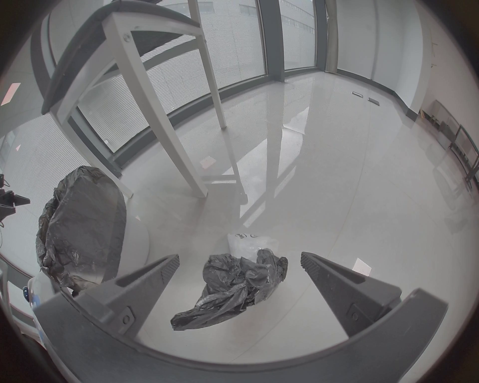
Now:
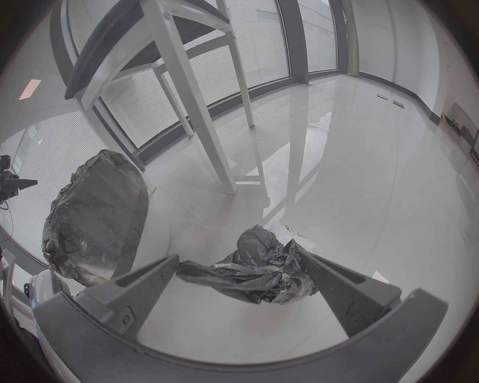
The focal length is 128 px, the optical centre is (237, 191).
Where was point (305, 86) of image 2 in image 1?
[281, 84]
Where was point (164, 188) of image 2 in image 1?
[141, 193]
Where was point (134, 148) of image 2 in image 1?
[110, 153]
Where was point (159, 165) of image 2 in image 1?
[135, 169]
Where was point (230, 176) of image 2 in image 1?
[198, 181]
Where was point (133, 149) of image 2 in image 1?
[109, 154]
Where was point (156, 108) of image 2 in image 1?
[130, 110]
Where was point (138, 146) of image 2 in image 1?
[113, 151]
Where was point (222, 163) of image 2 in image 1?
[191, 171]
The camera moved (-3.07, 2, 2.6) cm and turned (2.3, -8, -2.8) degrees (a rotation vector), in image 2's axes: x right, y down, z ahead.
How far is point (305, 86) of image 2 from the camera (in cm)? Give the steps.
In image 1: (281, 84)
Lens distortion: too large to triangulate
Estimated depth ≈ 78.4 cm
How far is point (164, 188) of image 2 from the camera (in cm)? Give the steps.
In image 1: (141, 193)
Lens distortion: too large to triangulate
Estimated depth ≈ 43.2 cm
